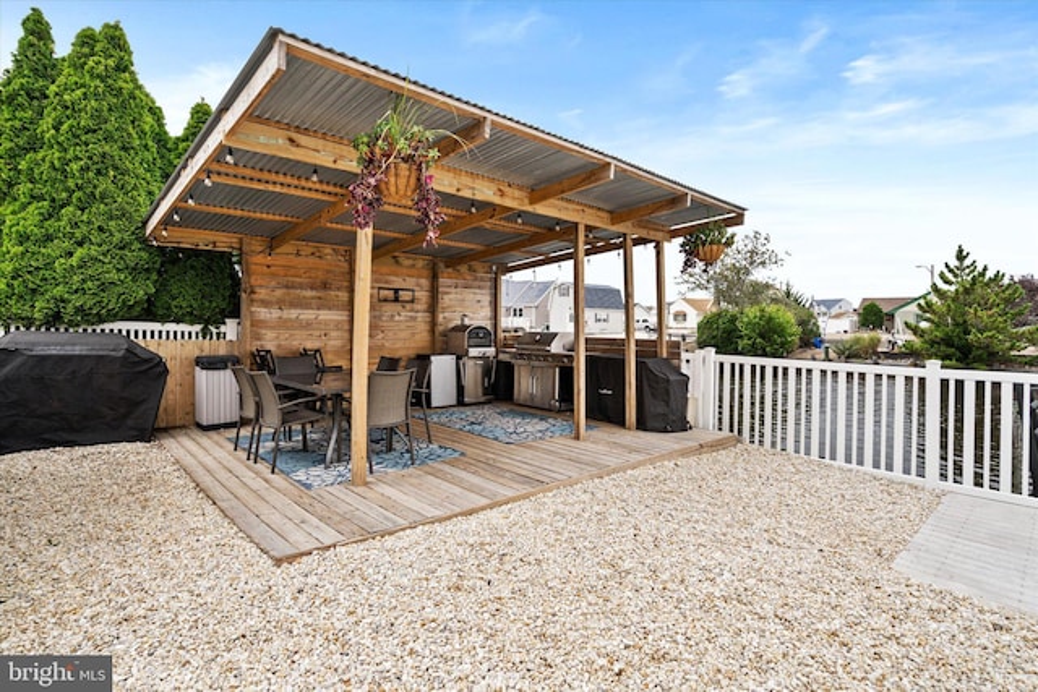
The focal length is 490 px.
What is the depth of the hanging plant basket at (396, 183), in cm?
319.3
